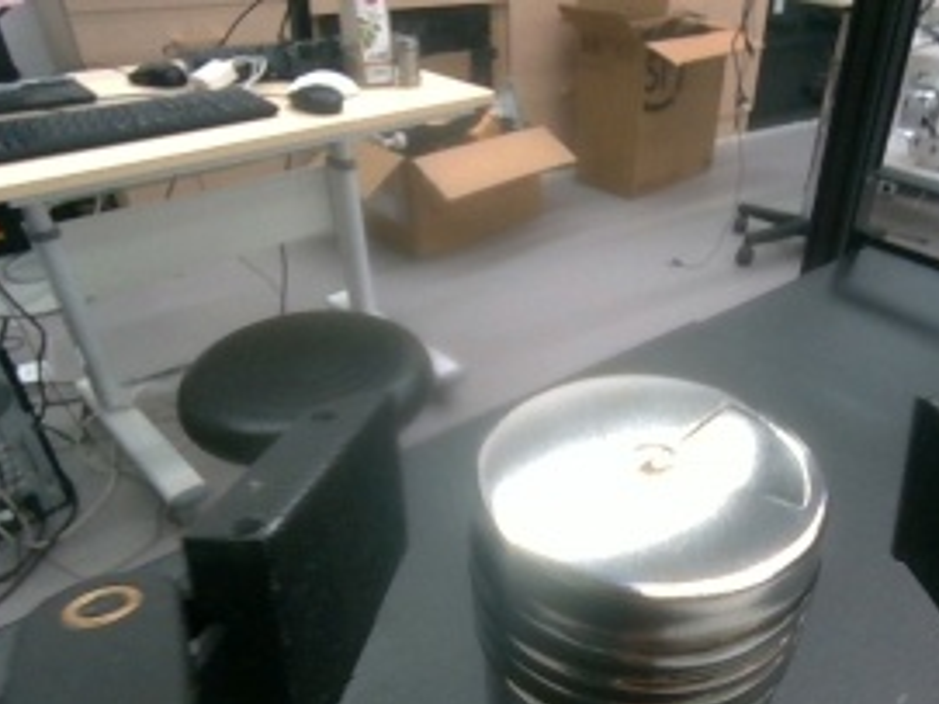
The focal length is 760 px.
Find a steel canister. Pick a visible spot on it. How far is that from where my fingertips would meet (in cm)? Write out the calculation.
Where the fingertips would meet: pixel (640, 467), depth: about 11.4 cm
Steel canister: pixel (646, 587), depth: about 7.1 cm
Ahead = object depth - fingertip depth = 7.1 - 11.4 = -4.3 cm
Right of the fingertips: about -0.3 cm
Down from the fingertips: about 0.9 cm
Straight-line distance = sqrt(ahead^2 + right^2 + down^2) = sqrt((-4.3)^2 + (-0.3)^2 + 0.9^2) = 4.4 cm
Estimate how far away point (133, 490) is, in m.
1.409
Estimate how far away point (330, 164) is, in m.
1.590
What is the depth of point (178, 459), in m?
1.385
